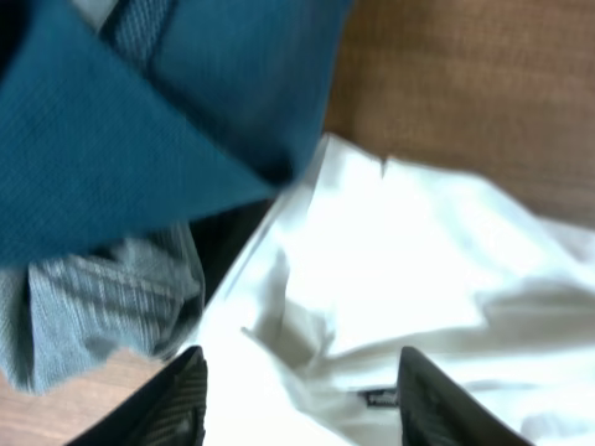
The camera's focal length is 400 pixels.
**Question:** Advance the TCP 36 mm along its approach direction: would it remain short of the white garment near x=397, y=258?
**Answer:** Yes

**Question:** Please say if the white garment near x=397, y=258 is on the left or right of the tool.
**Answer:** Right

